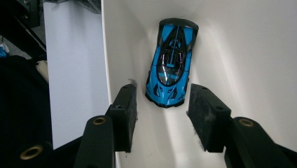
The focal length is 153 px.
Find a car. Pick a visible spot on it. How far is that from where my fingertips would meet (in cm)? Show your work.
Where the fingertips would meet: at (160, 92), depth ≈ 11.2 cm
Car: at (171, 63), depth ≈ 24.7 cm
Ahead = object depth − fingertip depth = 24.7 − 11.2 = 13.5 cm
Right of the fingertips ≈ 2.9 cm
Down from the fingertips ≈ -4.0 cm
Straight-line distance = √(ahead² + right² + down²) = √(13.5² + 2.9² + (-4.0)²) = 14.4 cm
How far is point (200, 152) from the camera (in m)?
0.240
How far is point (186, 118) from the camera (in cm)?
25.6
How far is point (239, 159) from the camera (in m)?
0.063
